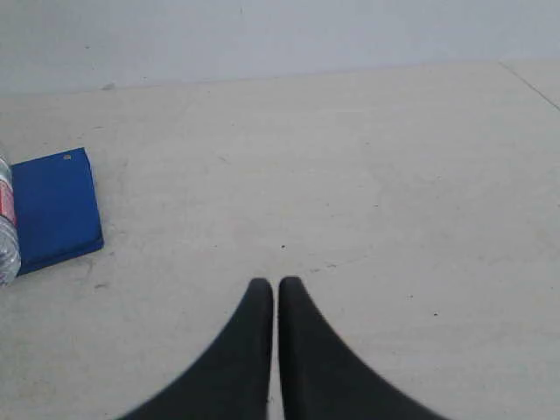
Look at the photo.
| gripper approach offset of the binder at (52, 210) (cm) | 27.8 |
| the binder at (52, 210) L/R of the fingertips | left |
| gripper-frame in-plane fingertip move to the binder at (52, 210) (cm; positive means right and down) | -20.9, 8.7 |
